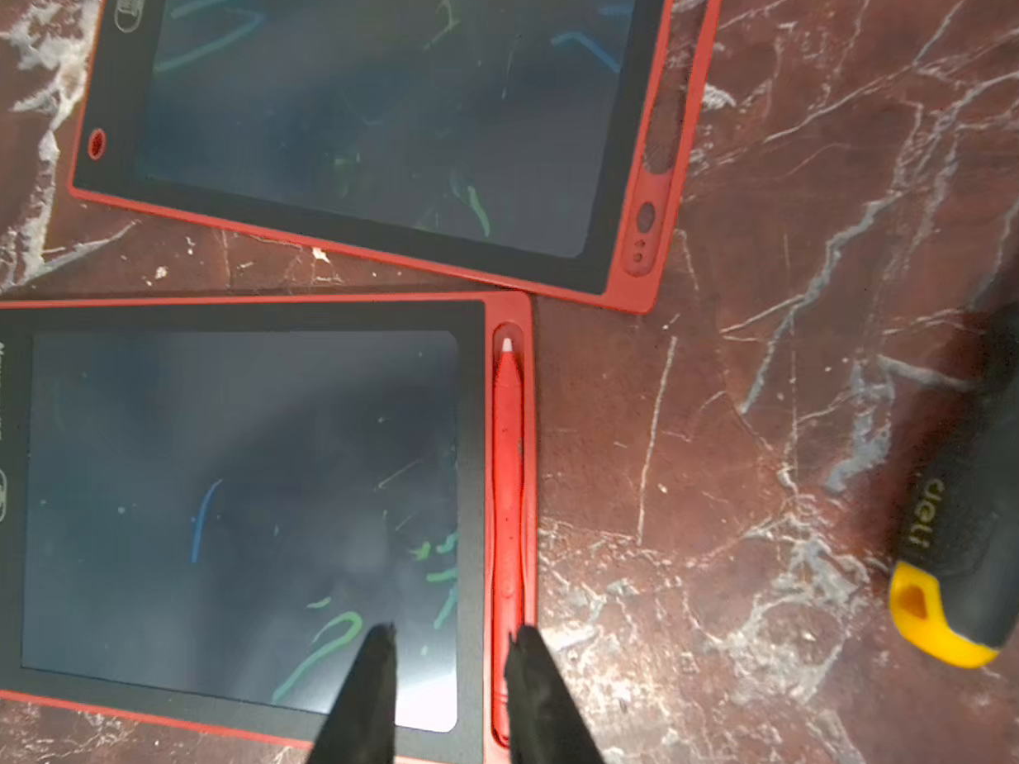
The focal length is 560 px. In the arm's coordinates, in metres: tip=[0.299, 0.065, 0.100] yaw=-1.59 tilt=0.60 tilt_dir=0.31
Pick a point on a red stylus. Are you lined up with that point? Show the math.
Red stylus: pixel (507, 484)
Where the gripper would land, going straight down: (507, 534)
Error right in the picture: about 0.000 m
Error up in the picture: about 0.015 m
Picture right, in the arm's axes = (cos(yaw), sin(yaw)) = (cos(-1.59), sin(-1.59)) = (-0.019, -1.000)
Picture up, in the arm's axes = (-sin(yaw), cos(yaw)) = (1.000, -0.019)
Move = error right * picture right + error up * picture up = 0.000 * (-0.019, -1.000) + 0.015 * (1.000, -0.019) = (0.015, 0.000) m
New position = tip + move = (0.299, 0.065) + (0.015, 0.000) = (0.314, 0.065) m
Length of the move = sqrt(0.015^2 + 0.000^2) = 0.015 m
Lined up (within 0.02 m)? 0.015 < 0.02, so yes
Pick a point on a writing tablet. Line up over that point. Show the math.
Writing tablet: pixel (234, 518)
Where the gripper would land, going straight down: (507, 534)
Error right in the picture: about -0.097 m
Error up in the picture: about 0.000 m
Picture right, in the arm's axes = (cos(yaw), sin(yaw)) = (cos(-1.59), sin(-1.59)) = (-0.019, -1.000)
Picture up, in the arm's axes = (-sin(yaw), cos(yaw)) = (1.000, -0.019)
Move = error right * picture right + error up * picture up = -0.097 * (-0.019, -1.000) + 0.000 * (1.000, -0.019) = (0.002, 0.097) m
New position = tip + move = (0.299, 0.065) + (0.002, 0.097) = (0.301, 0.162) m
Length of the move = sqrt(0.002^2 + 0.097^2) = 0.097 m
Already lined up (within 0.02 m)? 0.097 >= 0.02, so no
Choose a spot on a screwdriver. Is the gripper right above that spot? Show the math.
Screwdriver: pixel (989, 484)
Where the gripper would land, going straight down: (507, 534)
Error right in the picture: about 0.120 m
Error up in the picture: about 0.022 m
Picture right, in the arm's axes = (cos(yaw), sin(yaw)) = (cos(-1.59), sin(-1.59)) = (-0.019, -1.000)
Picture up, in the arm's axes = (-sin(yaw), cos(yaw)) = (1.000, -0.019)
Move = error right * picture right + error up * picture up = 0.120 * (-0.019, -1.000) + 0.022 * (1.000, -0.019) = (0.020, -0.120) m
New position = tip + move = (0.299, 0.065) + (0.020, -0.120) = (0.319, -0.055) m
Length of the move = sqrt(0.020^2 + (-0.120)^2) = 0.122 m
Lined up (within 0.02 m)? 0.122 >= 0.02, so no
